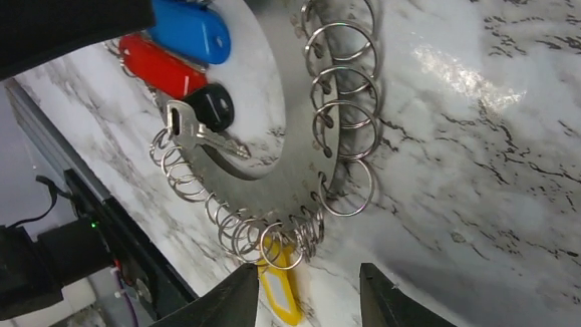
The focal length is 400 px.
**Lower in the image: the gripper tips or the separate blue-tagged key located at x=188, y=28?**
In the image, the gripper tips appear lower than the separate blue-tagged key located at x=188, y=28.

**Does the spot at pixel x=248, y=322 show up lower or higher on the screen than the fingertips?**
The spot at pixel x=248, y=322 is lower in the image.

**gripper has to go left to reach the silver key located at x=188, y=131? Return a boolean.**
true

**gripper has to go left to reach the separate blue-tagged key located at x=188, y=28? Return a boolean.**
true

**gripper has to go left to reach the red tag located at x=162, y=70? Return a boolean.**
true

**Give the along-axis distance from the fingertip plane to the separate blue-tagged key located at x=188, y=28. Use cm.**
Around 8.9 cm to go.

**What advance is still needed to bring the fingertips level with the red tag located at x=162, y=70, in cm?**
Still 9.5 cm.

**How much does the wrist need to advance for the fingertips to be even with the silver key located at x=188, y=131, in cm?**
Close to 8.3 cm.

